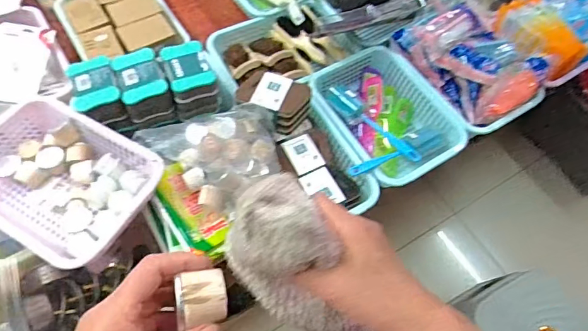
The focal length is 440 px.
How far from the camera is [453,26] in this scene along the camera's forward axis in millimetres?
1015

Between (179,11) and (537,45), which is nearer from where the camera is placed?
(537,45)

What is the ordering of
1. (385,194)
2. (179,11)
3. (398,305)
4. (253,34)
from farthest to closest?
(385,194), (179,11), (253,34), (398,305)

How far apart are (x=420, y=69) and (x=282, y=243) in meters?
0.840

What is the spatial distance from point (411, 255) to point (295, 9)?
47.66 inches

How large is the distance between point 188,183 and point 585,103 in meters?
1.510

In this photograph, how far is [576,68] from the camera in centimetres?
108.8

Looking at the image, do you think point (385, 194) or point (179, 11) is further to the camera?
point (385, 194)

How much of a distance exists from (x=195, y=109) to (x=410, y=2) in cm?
61.4

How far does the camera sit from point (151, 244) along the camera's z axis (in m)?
0.795

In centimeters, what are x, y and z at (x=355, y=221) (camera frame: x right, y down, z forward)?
(4.6, 4.2, 33.4)

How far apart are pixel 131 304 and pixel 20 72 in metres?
0.849

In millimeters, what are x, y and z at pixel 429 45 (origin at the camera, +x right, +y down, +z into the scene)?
(310, -275, 1014)

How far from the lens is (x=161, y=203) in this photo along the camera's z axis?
0.786 meters

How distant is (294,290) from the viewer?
0.343m

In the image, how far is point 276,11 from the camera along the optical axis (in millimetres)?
1093

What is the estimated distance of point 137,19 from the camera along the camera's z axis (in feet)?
3.303

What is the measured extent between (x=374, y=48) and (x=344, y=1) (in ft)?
0.530

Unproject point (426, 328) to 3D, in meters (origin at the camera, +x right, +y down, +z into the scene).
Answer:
(0.089, 0.109, 0.297)

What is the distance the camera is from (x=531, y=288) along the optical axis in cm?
100.2

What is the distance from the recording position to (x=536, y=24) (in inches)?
41.04

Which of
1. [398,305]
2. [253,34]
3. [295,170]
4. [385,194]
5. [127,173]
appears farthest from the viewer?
[385,194]
